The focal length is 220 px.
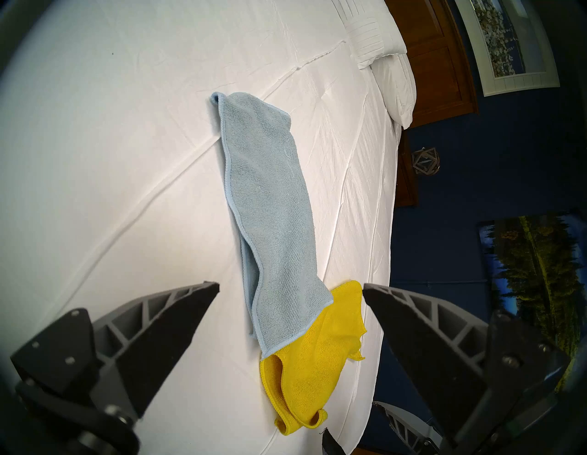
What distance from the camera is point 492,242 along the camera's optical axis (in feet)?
4.05

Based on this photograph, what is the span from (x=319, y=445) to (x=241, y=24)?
2.023ft

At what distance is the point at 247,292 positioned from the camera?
20.6cm

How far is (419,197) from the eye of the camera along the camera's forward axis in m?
1.80

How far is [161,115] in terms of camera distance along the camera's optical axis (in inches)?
6.21

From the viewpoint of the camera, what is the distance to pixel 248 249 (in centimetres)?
21.7

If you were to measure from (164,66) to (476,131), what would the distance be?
2120 millimetres

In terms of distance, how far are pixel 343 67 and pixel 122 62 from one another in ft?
2.25

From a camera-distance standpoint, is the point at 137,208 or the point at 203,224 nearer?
the point at 137,208

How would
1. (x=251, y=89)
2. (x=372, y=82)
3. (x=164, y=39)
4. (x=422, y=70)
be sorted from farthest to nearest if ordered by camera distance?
(x=422, y=70) > (x=372, y=82) > (x=251, y=89) > (x=164, y=39)

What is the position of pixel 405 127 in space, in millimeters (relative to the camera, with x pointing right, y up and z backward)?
(610, 531, -1129)

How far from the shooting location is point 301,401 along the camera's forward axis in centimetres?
23.1

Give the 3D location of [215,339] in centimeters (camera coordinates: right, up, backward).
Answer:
(-6.1, -9.2, -17.2)

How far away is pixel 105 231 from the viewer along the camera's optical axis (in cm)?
11.8

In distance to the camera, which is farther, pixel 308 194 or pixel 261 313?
pixel 308 194

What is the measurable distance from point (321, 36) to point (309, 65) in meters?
0.19

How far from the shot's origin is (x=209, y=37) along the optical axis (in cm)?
21.2
